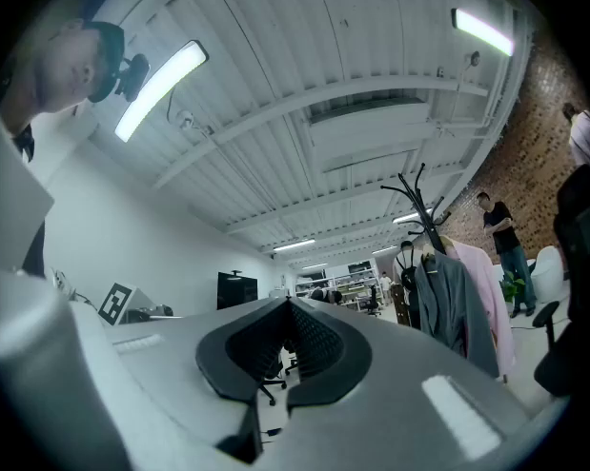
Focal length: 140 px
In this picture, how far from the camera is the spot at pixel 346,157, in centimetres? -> 160 cm
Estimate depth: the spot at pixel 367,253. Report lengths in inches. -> 201 in
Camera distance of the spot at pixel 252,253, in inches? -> 165 in
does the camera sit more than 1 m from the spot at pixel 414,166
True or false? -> true
